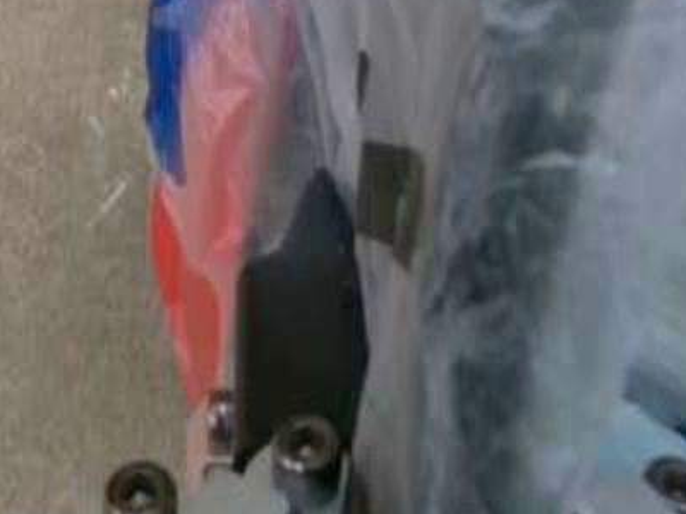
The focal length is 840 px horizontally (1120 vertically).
Query: If you measured straight from the spot at pixel (16, 9) to the spot at pixel (103, 254) with a ruler, what would you get (cm)?
Result: 11.4 cm
Query: As seen in the photo, which lies farther from the camera: the spot at pixel (261, 509) or the spot at pixel (16, 9)?
Result: The spot at pixel (16, 9), I'd say.
Query: What depth does the camera see the spot at pixel (31, 497) at (cm)?
Result: I'd estimate 39.7 cm.
Query: From the camera, how far is the spot at pixel (83, 451) (cm)?
Result: Close to 40.7 cm.
Query: From where this photo was taken, how far away is the spot at pixel (48, 213) (cm)?
Result: Estimated at 42.4 cm.
